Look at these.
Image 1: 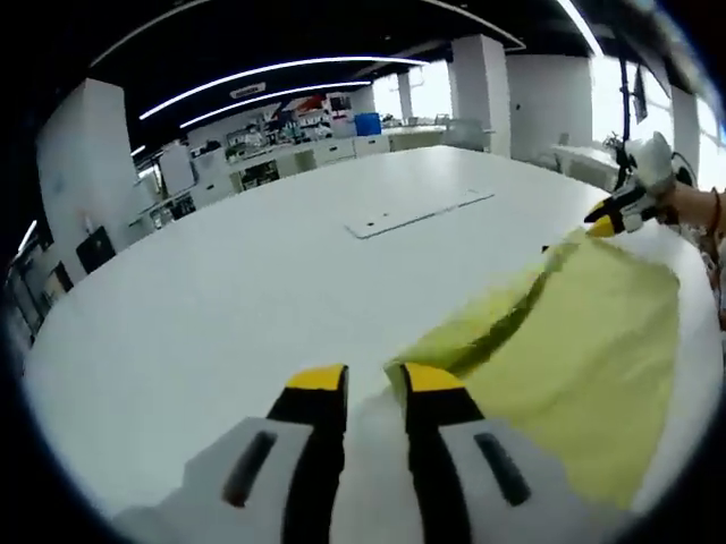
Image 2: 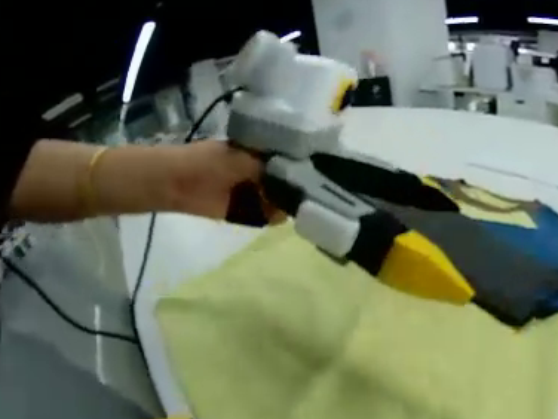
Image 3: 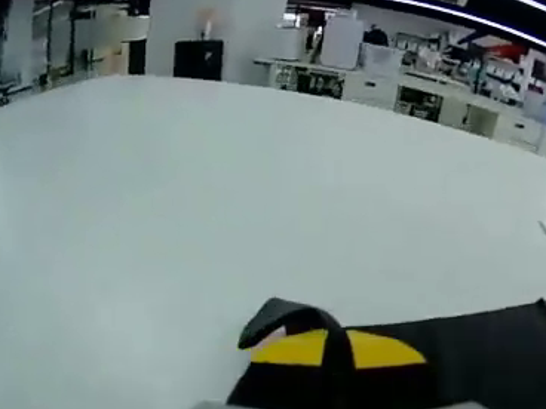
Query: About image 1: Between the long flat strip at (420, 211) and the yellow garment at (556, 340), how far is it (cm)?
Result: Around 28.0 cm.
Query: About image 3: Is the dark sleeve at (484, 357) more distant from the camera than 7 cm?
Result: Yes.
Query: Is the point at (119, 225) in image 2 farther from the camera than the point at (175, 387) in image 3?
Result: Yes.
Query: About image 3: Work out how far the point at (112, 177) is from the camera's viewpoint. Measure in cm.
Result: Around 43.8 cm.
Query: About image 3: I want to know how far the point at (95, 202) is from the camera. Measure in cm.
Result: Around 37.3 cm.
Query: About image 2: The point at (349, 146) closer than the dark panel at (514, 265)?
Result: No.
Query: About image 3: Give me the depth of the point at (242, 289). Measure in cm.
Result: Around 26.2 cm.
